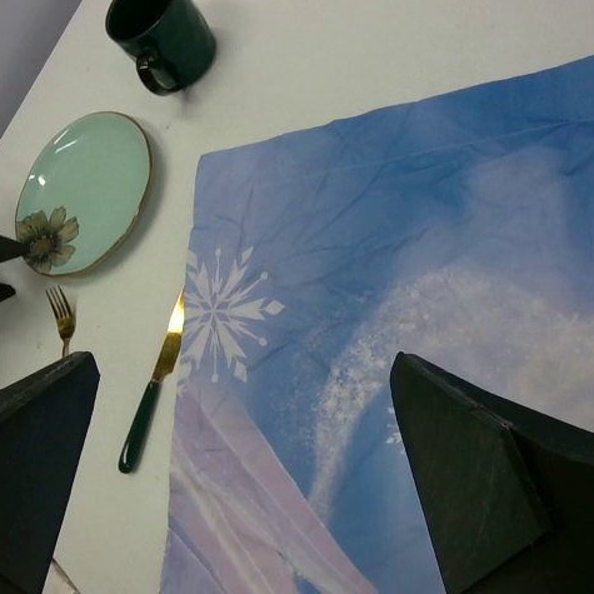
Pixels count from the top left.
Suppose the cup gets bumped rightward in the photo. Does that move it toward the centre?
yes

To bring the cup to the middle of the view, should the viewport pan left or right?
left

